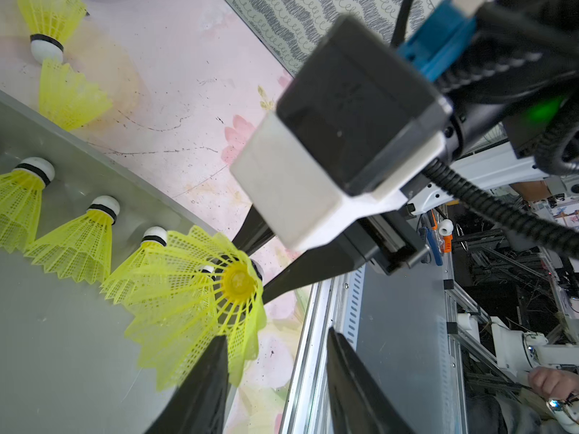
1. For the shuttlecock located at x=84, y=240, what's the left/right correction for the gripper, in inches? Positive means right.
-6.5
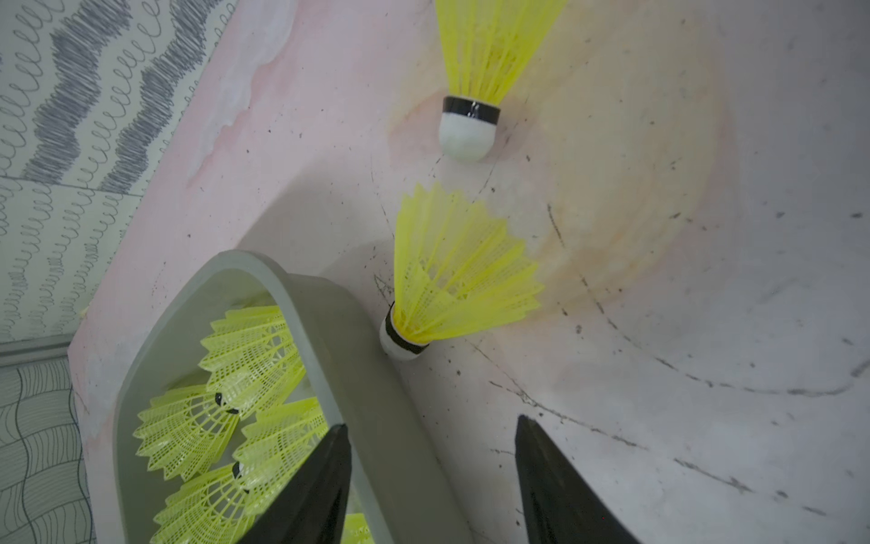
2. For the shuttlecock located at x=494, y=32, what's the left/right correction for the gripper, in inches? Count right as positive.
+0.9
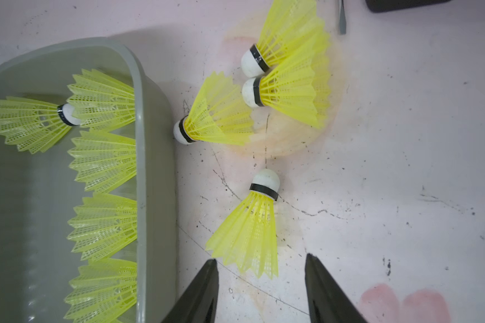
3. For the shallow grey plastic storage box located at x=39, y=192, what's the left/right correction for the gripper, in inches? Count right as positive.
-12.1
